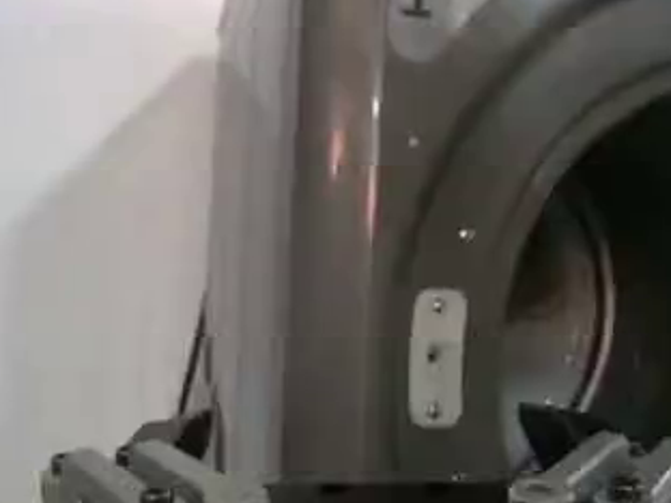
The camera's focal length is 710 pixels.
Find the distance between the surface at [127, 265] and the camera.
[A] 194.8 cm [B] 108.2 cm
B

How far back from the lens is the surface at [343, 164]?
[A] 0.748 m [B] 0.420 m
B

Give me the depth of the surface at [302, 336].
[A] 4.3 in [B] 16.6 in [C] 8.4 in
B

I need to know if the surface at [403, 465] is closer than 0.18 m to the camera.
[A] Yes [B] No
B

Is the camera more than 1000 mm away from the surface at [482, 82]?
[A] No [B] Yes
A

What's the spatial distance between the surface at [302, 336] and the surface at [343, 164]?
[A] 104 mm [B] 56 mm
A

